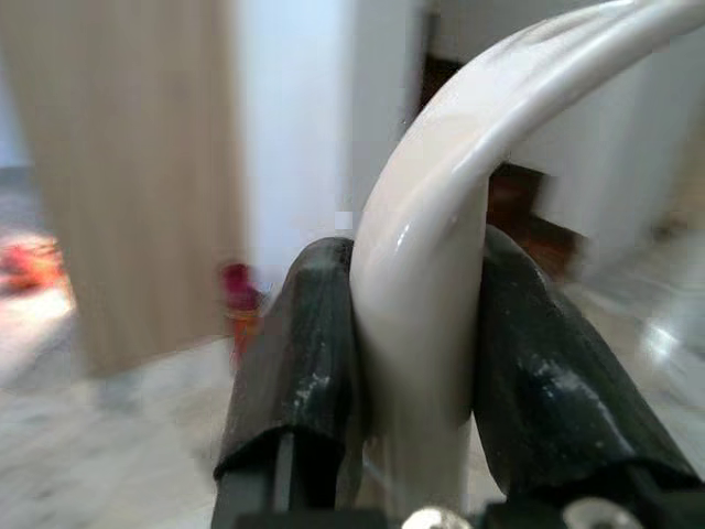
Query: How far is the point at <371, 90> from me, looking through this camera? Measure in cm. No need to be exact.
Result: 85 cm.
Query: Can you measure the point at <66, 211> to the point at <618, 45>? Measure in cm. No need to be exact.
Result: 113 cm.
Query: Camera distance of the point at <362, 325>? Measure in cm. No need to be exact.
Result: 7 cm.
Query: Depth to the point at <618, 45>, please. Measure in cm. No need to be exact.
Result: 8 cm.
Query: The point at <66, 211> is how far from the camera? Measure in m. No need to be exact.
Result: 0.98 m.
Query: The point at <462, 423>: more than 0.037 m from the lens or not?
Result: Yes.
